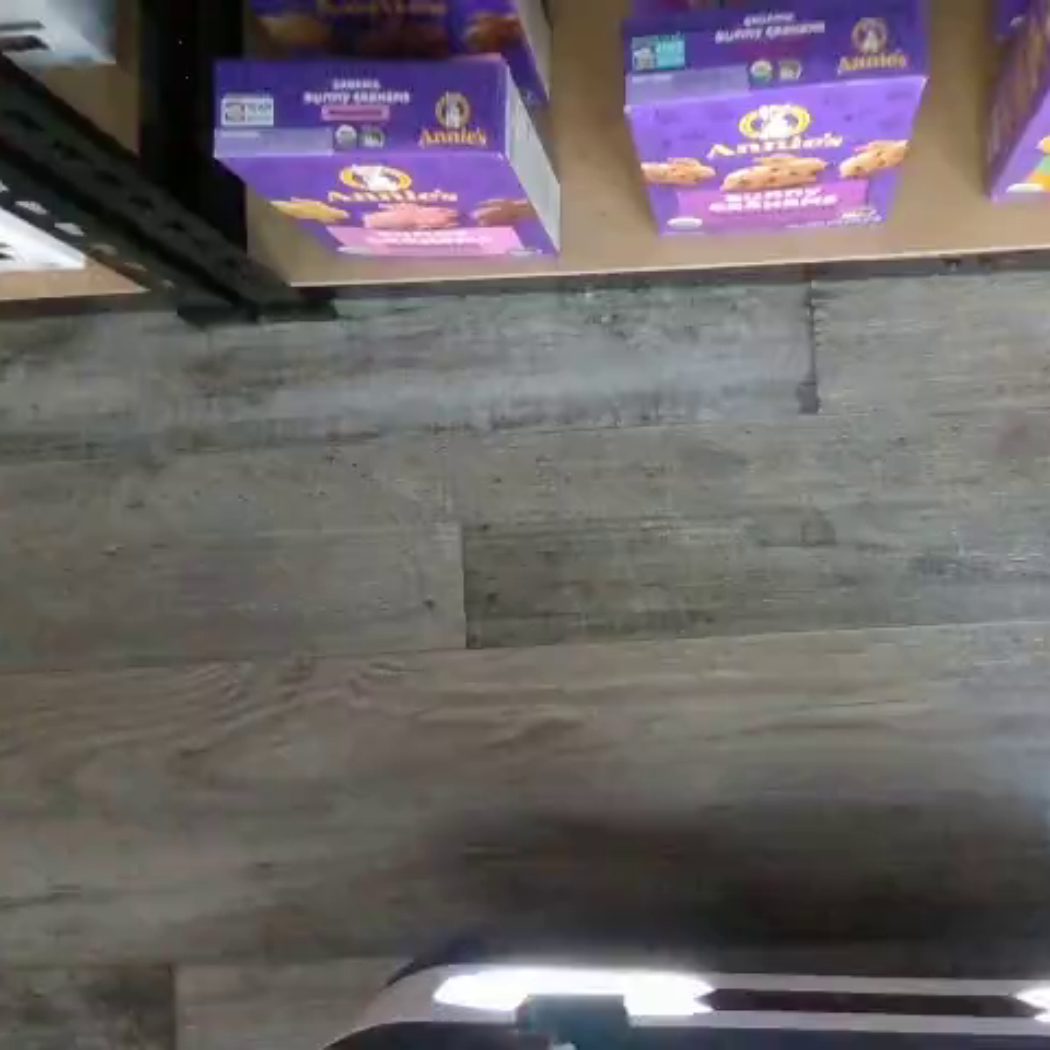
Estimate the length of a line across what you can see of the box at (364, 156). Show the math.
True span: about 17.2 cm
Opposite edges: (217, 156), (545, 156)
Span in the image = 545 - 217 = 328 px
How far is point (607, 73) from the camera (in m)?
0.820
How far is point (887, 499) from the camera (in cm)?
85.5
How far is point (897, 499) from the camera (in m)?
0.855
